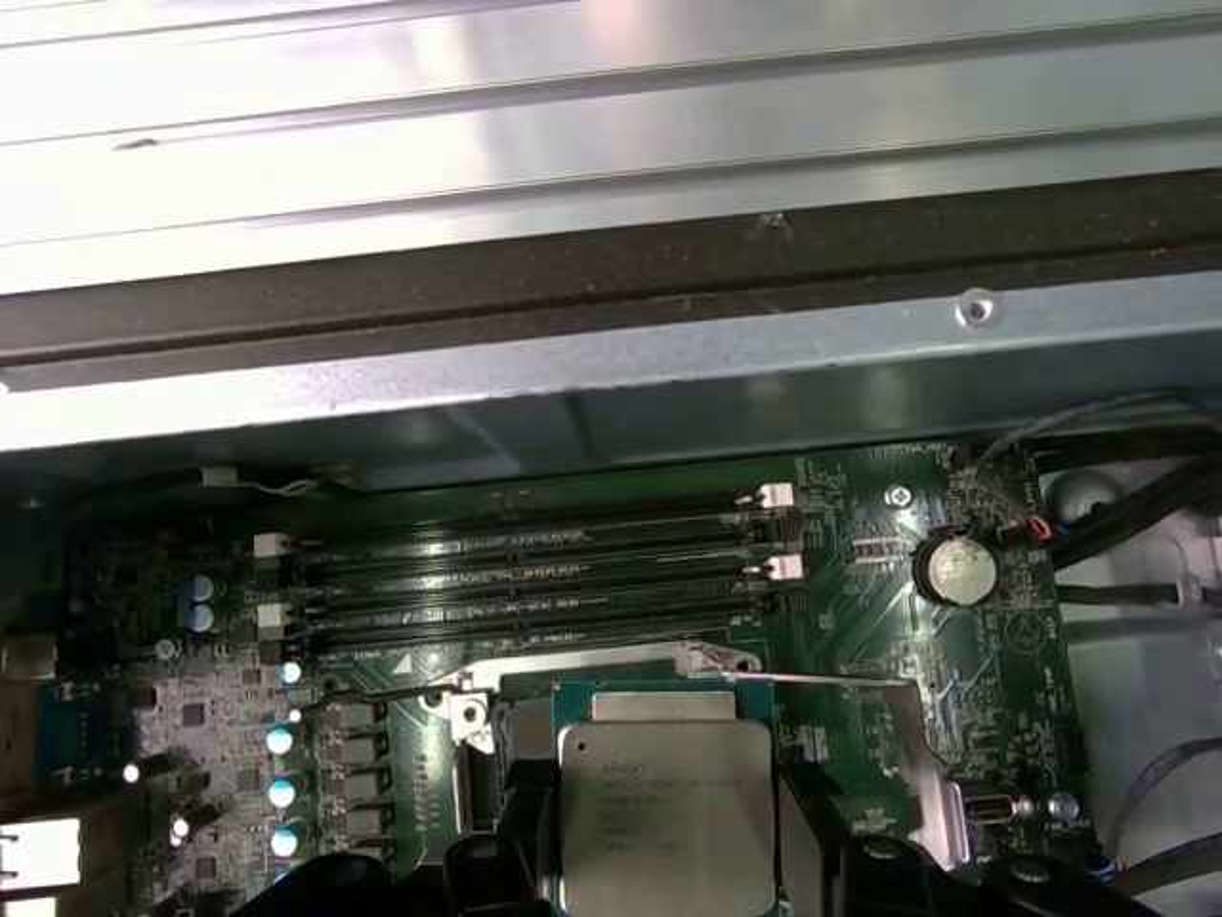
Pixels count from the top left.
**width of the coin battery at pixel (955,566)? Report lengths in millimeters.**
About 24 mm.

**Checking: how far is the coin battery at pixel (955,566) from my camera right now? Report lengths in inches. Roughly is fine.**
The depth is 9 in.

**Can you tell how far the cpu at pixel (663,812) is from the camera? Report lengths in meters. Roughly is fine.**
0.15 m or so.

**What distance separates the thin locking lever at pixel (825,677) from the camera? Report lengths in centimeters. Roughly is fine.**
Approximately 22 cm.

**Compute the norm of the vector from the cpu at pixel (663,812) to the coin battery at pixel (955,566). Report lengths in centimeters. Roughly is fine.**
Around 12 cm, point to point.

